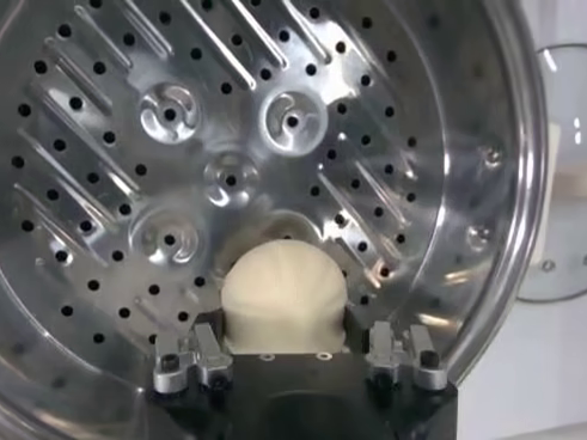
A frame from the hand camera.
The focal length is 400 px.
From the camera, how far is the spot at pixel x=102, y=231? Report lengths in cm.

Roughly 22.3 centimetres from the viewpoint.

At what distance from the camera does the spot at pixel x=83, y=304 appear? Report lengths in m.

The camera is 0.227 metres from the spot at pixel x=83, y=304.

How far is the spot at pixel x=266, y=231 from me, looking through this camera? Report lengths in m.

That's 0.246 metres.

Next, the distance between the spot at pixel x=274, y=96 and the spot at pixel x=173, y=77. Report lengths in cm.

I get 5.8 centimetres.

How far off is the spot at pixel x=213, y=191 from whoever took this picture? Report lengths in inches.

I'd estimate 9.2 inches.

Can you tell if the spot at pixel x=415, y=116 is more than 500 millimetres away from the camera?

No.

